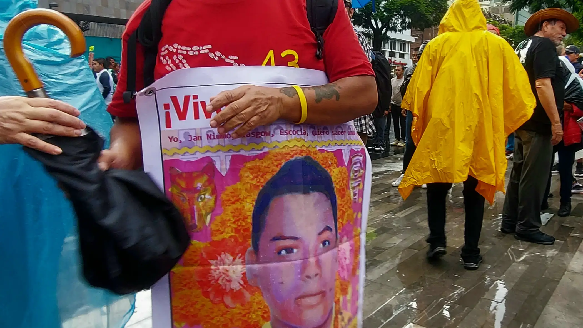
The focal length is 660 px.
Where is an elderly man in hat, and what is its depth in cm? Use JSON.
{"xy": [538, 124], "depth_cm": 467.7}
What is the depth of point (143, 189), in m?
1.92
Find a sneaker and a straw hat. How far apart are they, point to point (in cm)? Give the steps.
Sneaker: at (536, 238), depth ~ 477.9 cm
Straw hat: at (550, 15), depth ~ 472.1 cm
Difference across the image ~ 161.2 cm
Depth difference = 477.9 - 472.1 = 5.8 cm
Total distance = sqrt(difference across the image**2 + depth difference**2) = sqrt(161.2**2 + 5.8**2) = 161.3 cm
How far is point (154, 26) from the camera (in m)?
2.12
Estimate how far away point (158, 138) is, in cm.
206.2
